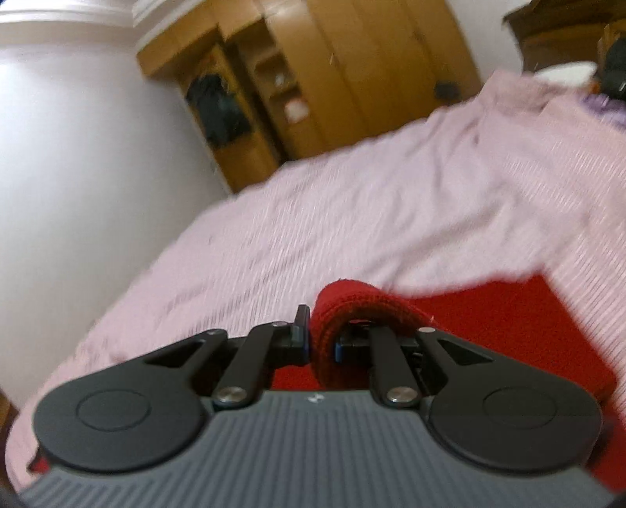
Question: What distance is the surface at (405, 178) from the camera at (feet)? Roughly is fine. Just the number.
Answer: 2

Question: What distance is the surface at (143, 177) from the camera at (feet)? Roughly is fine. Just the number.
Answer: 8

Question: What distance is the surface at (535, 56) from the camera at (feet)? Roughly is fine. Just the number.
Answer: 3

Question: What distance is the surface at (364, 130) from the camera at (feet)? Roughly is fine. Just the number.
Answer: 8

